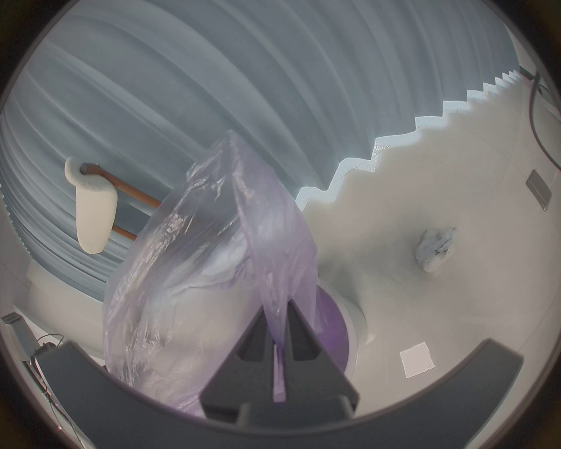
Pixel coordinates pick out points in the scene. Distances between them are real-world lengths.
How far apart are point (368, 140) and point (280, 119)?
0.326 meters

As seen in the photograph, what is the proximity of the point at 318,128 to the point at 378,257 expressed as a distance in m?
0.465

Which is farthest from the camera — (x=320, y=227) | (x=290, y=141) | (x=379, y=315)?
(x=320, y=227)

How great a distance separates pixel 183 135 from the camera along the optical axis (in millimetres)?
341

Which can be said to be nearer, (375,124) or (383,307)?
(383,307)

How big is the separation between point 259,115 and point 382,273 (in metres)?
0.548

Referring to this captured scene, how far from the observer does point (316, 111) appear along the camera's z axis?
43.2 cm

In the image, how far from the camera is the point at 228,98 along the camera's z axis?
1.134ft

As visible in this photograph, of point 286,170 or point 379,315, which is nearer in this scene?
point 379,315

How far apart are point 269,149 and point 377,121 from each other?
43.3cm

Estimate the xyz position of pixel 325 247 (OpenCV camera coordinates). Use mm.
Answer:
(158, 78, 510)

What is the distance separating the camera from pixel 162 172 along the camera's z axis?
0.423 m

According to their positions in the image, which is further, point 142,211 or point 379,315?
point 142,211

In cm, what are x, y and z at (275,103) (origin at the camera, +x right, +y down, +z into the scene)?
(-1.2, -32.9, 34.4)

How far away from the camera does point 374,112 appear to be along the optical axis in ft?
1.394

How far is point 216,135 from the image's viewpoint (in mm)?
401

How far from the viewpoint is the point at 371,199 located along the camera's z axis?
474 millimetres

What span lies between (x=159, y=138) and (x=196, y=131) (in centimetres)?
17.9

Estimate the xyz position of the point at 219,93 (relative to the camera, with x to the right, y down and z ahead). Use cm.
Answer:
(-17.4, -37.6, 33.6)

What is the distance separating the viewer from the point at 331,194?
60.5 centimetres

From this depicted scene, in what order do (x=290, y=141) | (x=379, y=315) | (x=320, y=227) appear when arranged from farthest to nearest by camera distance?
(x=320, y=227) > (x=290, y=141) > (x=379, y=315)

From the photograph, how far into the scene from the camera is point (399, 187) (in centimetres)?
41.8

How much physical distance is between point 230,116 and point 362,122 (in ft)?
1.384
